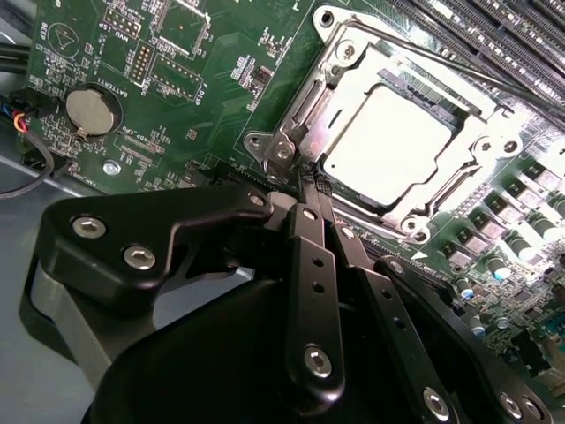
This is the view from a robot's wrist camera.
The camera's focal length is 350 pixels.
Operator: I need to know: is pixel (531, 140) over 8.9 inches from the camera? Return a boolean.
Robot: false
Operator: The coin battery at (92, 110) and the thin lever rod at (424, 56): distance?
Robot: approx 5.3 inches
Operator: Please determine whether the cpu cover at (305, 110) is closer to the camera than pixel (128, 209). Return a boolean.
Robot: false
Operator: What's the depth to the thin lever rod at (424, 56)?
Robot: Maybe 5.1 inches.
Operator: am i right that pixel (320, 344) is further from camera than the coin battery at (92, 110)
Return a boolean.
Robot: false
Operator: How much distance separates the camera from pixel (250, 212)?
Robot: Estimated at 4.1 inches.
